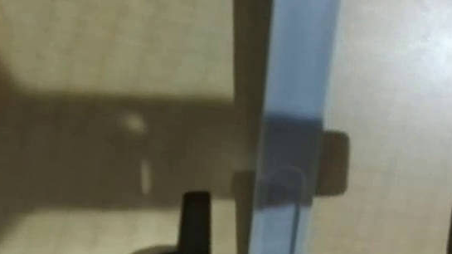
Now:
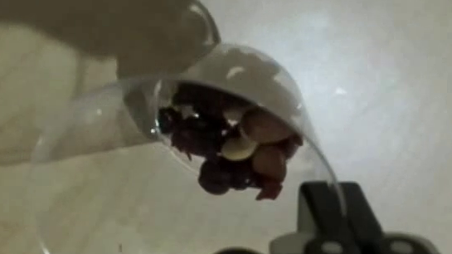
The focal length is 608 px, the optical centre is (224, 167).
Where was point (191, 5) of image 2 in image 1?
out of view
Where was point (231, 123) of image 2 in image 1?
out of view
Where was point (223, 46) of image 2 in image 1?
out of view
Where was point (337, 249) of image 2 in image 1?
on the gripper
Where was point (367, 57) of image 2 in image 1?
out of view
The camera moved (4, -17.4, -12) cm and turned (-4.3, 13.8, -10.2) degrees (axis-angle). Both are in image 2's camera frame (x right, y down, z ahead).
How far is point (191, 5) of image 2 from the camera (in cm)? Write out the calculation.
In image 1: out of view, so can't triangulate
Depth ≈ 22.4 cm
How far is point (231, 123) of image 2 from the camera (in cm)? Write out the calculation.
In image 1: out of view, so can't triangulate
Depth ≈ 18.9 cm
